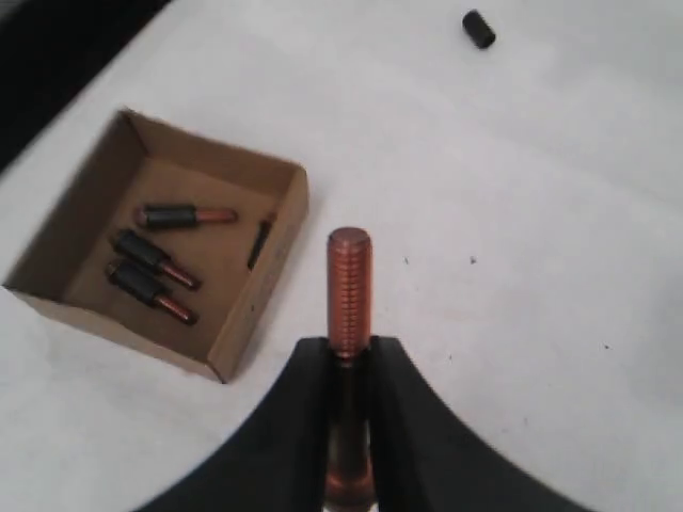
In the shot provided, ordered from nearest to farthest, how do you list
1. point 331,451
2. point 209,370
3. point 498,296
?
point 331,451
point 209,370
point 498,296

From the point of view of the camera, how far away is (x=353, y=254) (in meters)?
0.10

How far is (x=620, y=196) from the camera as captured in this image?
0.44 m

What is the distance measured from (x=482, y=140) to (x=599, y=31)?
0.19 m

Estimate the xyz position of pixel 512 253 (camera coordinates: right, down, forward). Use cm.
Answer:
(13.5, 1.6, 41.9)

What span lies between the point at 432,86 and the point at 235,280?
0.26m

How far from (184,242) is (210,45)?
8.80 inches

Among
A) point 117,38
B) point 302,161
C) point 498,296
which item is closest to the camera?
point 498,296

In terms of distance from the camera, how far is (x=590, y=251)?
419 mm

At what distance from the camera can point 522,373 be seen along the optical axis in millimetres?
371

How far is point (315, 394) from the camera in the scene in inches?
3.54

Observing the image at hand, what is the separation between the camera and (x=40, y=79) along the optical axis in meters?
0.48

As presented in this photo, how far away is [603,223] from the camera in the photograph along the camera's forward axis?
0.43 metres

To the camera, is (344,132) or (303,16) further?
(303,16)

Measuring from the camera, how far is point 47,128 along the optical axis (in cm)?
50.8

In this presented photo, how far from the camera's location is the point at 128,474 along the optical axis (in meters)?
0.34

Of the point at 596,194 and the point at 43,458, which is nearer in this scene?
the point at 43,458

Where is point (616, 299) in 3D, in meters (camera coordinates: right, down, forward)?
(0.205, 0.049, 0.398)

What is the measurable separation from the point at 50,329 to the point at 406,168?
30.7 cm

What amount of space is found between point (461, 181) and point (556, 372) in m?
0.17

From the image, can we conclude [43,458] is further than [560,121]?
No

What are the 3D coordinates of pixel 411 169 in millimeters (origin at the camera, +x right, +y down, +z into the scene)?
(60, -56, 460)

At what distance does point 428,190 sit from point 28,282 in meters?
0.31
